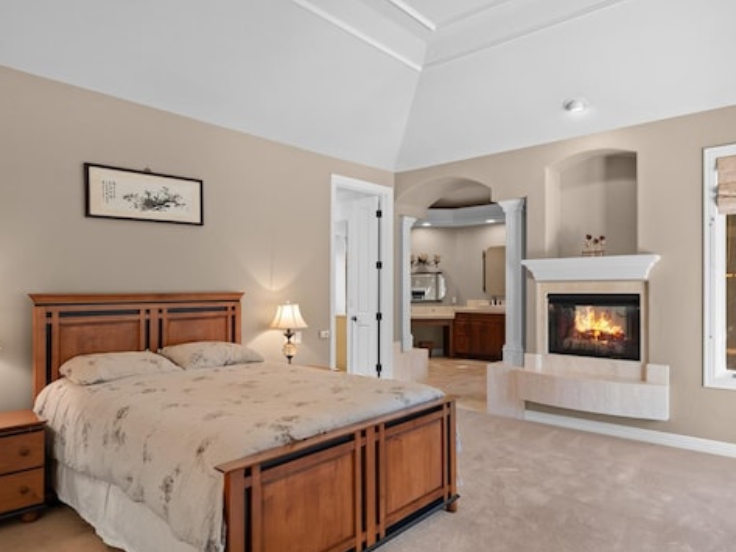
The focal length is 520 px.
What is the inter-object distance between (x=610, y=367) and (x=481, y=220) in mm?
4915

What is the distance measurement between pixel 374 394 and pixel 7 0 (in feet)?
10.3

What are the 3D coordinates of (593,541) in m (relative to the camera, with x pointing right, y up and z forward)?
(1.17, -1.39, 2.73)

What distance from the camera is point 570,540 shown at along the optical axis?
2735 mm

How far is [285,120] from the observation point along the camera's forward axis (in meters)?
4.82

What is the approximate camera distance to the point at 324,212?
17.9 ft

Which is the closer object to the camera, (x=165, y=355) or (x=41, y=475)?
(x=41, y=475)

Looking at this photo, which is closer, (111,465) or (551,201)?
(111,465)

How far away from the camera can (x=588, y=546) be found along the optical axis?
2.68 metres

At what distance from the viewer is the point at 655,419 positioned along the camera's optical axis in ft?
14.6

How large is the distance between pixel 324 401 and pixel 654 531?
194 centimetres

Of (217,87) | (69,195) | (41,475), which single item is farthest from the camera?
(217,87)

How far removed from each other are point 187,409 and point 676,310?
13.2 ft

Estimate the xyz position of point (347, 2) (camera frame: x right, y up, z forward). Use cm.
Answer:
(-16, 201, 387)

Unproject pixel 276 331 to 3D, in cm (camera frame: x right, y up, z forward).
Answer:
(-89, -54, 496)

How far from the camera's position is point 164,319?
3.94 metres

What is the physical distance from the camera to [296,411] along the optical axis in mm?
2452

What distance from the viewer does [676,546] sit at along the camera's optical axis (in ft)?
8.86

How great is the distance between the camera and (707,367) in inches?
171

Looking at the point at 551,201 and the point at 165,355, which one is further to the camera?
the point at 551,201

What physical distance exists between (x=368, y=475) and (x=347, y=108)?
364 centimetres

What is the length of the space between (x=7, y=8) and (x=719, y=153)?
16.9 ft

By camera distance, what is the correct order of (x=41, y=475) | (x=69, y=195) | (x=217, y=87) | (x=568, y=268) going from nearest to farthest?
(x=41, y=475) < (x=69, y=195) < (x=217, y=87) < (x=568, y=268)
